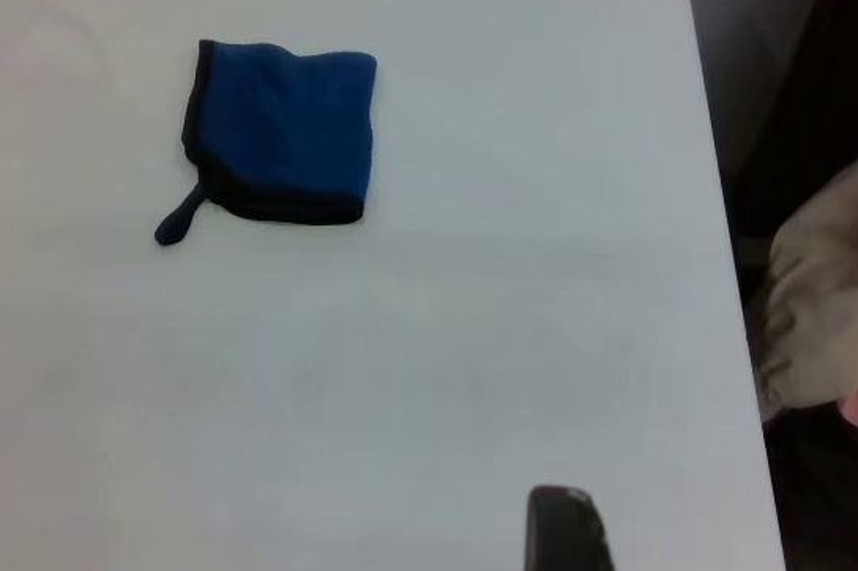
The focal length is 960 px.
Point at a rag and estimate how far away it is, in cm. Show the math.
Location: (283, 134)
Edges: (184, 142), (371, 156)
Apparent span = sqrt((371 - 184)**2 + (156 - 142)**2) = 188 px
True span ~ 10.9 cm
Distance from the camera = focal length * true span / apparent span = 960 * 10.9 / 188 = 55.7 cm
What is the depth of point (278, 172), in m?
0.543
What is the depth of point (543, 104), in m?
0.584
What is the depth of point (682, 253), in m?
0.538
